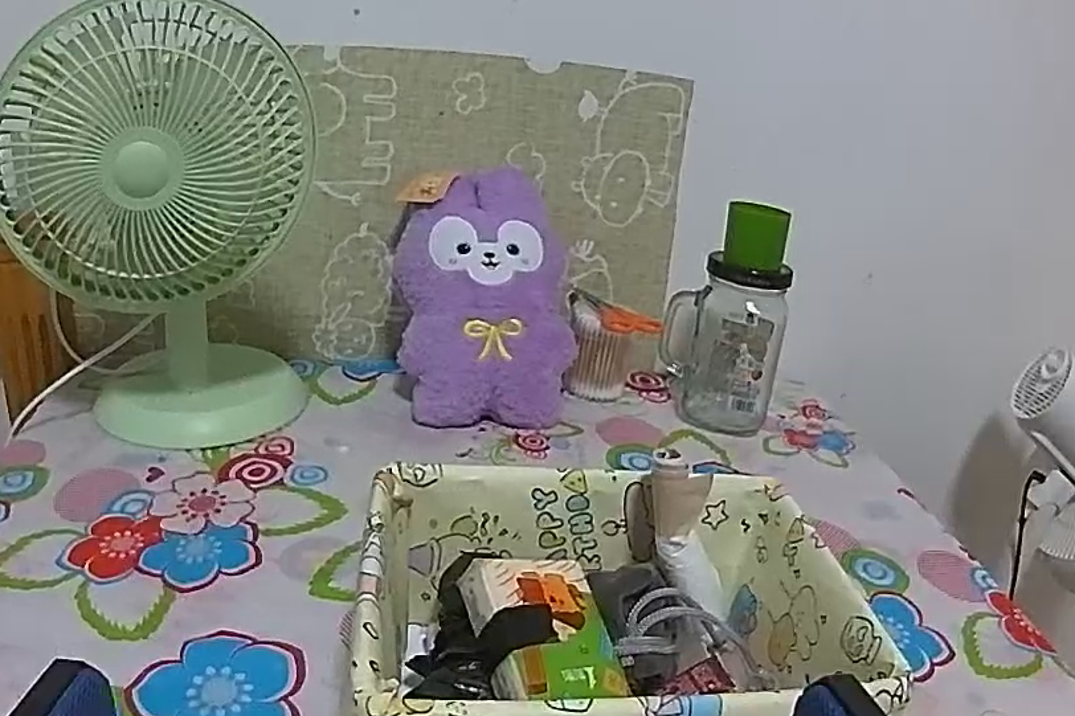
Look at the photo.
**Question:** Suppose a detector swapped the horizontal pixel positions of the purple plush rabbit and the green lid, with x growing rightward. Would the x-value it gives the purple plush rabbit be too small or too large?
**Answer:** too large

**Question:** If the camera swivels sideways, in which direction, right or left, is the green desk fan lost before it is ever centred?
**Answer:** right

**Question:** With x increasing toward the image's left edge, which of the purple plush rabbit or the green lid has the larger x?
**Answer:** the purple plush rabbit

